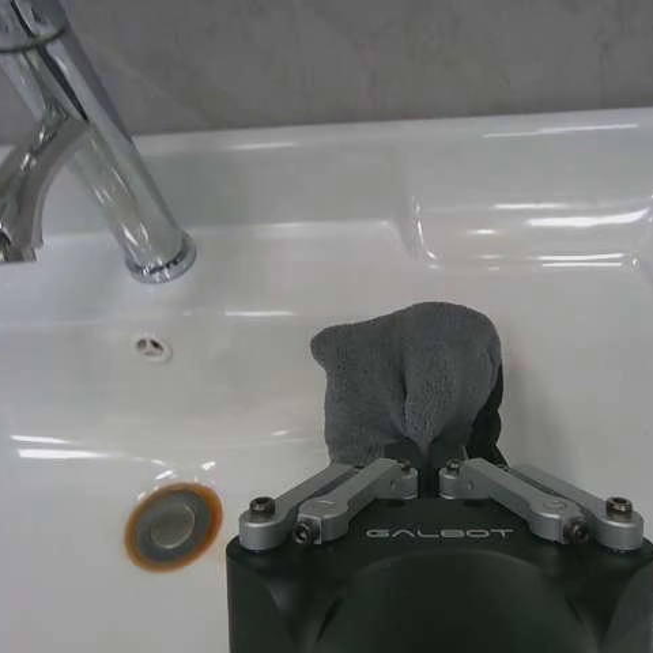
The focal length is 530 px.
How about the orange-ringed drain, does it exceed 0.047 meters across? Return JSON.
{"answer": true}
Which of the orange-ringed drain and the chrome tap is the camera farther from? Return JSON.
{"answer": "orange-ringed drain"}
